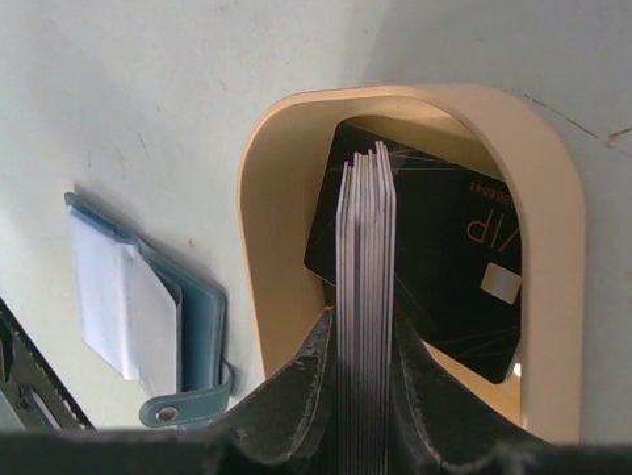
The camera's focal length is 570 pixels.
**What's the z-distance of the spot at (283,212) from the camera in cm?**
20 cm

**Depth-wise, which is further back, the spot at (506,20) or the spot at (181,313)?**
the spot at (181,313)

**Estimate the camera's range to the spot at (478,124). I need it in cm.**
12 cm

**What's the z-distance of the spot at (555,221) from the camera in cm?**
13 cm

